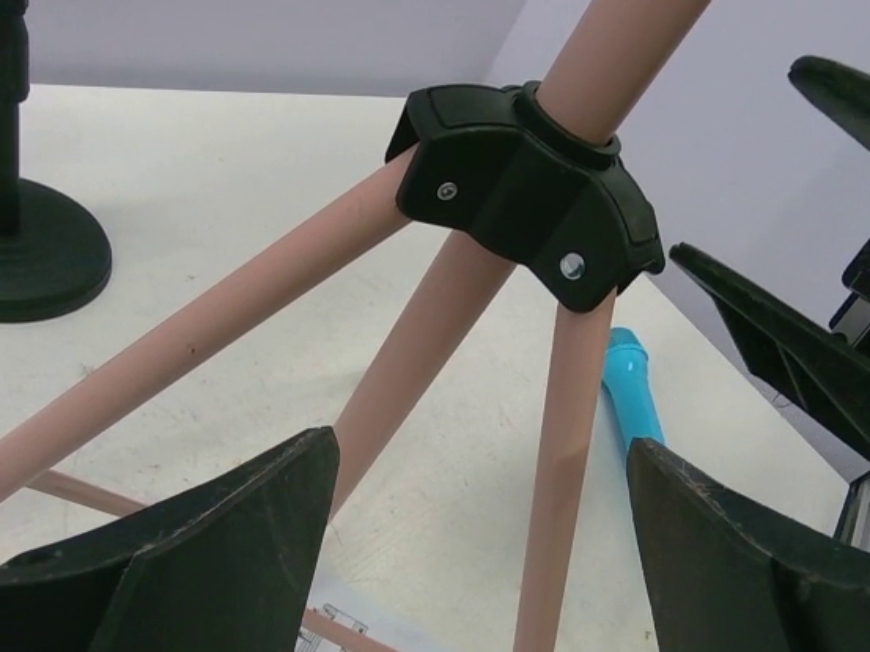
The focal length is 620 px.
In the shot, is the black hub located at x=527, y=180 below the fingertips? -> No
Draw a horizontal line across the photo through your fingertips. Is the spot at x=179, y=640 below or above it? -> Below
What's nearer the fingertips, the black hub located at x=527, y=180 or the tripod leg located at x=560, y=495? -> The tripod leg
